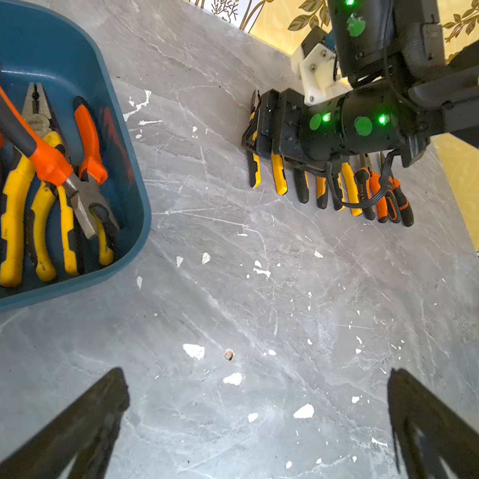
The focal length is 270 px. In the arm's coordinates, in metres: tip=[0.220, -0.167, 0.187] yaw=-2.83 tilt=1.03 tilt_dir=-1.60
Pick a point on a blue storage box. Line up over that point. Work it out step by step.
Blue storage box: at (68, 54)
Going straight down, the gripper lands at: (156, 379)
Error right in the picture ≈ -0.136 m
Error up in the picture ≈ 0.271 m
Picture right, in the arm's axes = (cos(yaw), sin(yaw)) = (cos(-2.83), sin(-2.83)) = (-0.952, -0.307)
Picture up, in the arm's axes = (-sin(yaw), cos(yaw)) = (0.307, -0.952)
Move = error right × picture right + error up × picture up = -0.136 × (-0.952, -0.307) + 0.271 × (0.307, -0.952) = (0.213, -0.216) m
New position = tip + move = (0.220, -0.167) + (0.213, -0.216) = (0.433, -0.383) m
Length of the move = √(0.213² + (-0.216)²) = 0.303 m
Lined up to begin with (within 0.02 m)? 0.303 ≥ 0.02, so no
